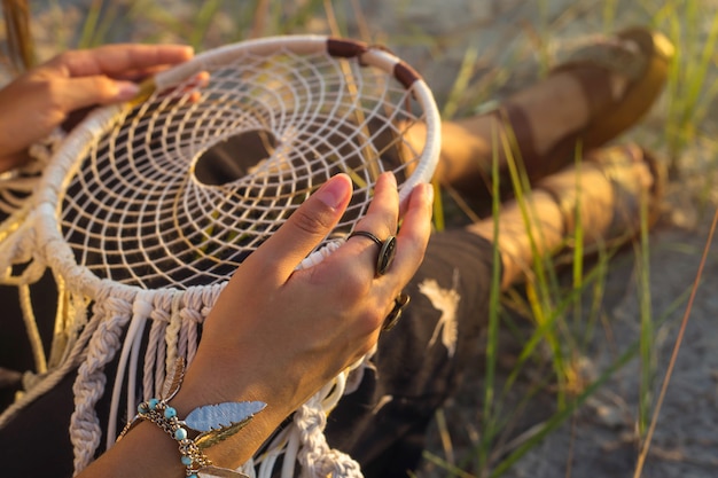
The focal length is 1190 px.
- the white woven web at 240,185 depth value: 24 in
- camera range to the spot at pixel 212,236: 23 in
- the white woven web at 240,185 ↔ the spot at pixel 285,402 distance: 5 in
